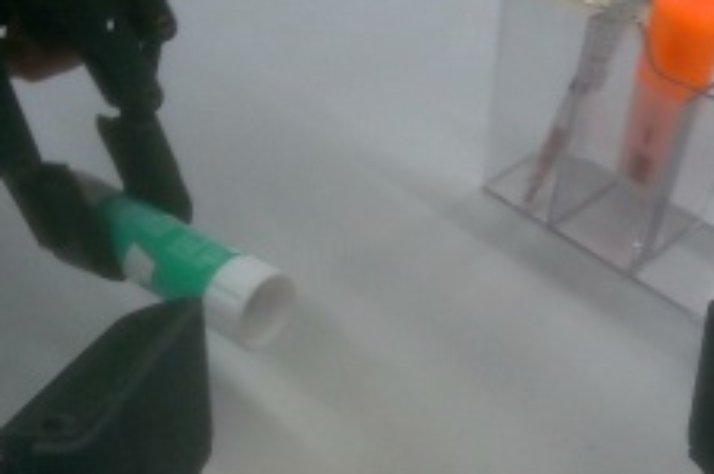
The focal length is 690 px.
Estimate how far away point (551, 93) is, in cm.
26.6
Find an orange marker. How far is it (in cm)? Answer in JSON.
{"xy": [693, 14], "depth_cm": 21.0}
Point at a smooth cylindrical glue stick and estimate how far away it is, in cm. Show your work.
Position in the image: (178, 263)
Edges: (159, 295), (195, 231)
Apparent span = sqrt((195 - 159)^2 + (295 - 231)^2) = 73 px
Actual span: about 2.2 cm
Depth = focal length * actual span / apparent span = 690 * 2.2 / 73 = 20.8 cm
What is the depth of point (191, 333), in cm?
8.9
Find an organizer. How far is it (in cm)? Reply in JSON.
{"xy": [696, 225], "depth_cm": 24.6}
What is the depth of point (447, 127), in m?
0.37
